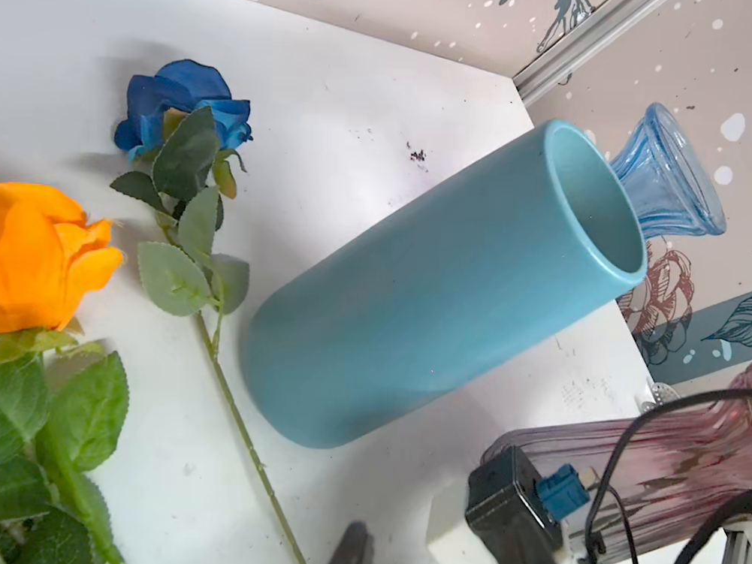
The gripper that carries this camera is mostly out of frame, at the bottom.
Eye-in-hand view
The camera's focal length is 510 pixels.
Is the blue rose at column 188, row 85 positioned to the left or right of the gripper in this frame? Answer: Left.
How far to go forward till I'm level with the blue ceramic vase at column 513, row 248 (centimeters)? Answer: 10.7 cm.
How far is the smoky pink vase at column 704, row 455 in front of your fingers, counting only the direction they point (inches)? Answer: 6.0 in.
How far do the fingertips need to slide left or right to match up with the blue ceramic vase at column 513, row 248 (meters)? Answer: 0.030 m right.
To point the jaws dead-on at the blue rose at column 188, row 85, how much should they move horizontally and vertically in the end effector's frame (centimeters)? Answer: 13.8 cm left / 3.7 cm up.
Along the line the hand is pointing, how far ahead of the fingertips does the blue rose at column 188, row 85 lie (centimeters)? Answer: 23.8 cm.
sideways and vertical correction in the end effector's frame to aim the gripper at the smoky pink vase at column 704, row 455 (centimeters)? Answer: 15.9 cm right / 14.6 cm down.
